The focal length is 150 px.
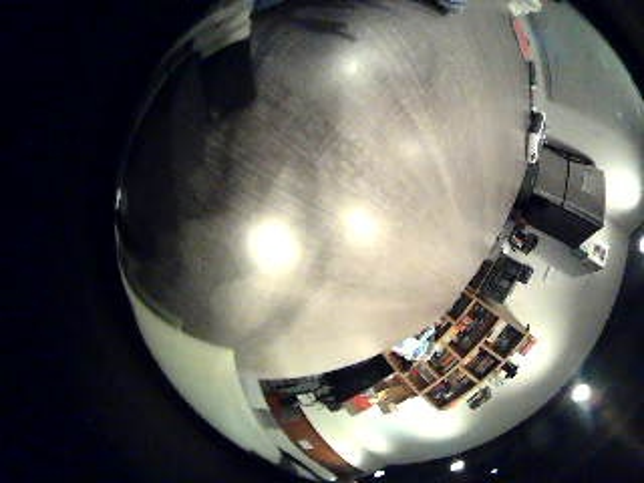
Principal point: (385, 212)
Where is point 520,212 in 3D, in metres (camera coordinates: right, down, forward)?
(1.765, -0.005, 1.575)

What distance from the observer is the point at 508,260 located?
1.492 m

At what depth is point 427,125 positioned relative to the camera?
0.090m

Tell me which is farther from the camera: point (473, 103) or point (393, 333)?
point (393, 333)

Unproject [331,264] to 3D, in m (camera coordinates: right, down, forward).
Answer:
(-0.034, 0.032, 0.088)

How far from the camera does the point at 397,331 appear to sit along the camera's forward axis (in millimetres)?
225

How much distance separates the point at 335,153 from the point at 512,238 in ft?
7.096

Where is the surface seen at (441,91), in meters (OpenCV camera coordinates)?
(0.039, -0.086, 0.085)

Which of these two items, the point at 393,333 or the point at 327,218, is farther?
the point at 393,333

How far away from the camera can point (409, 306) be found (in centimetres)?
19.9

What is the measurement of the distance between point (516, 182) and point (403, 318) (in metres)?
0.509

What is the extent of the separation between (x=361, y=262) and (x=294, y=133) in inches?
3.43

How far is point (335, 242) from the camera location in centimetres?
8.4

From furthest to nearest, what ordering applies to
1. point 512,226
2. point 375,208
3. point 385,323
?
point 512,226 > point 385,323 > point 375,208

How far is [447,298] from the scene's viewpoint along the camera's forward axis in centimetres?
35.4

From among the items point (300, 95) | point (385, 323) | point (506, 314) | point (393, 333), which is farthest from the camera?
point (506, 314)

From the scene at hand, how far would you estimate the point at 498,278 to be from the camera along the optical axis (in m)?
1.512

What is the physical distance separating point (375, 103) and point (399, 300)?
7.61 inches

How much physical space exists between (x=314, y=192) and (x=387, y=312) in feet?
0.553

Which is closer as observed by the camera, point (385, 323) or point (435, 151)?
point (435, 151)

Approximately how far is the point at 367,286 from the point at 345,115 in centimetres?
12.1

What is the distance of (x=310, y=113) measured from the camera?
5.2cm

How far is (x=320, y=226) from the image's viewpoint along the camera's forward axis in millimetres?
75
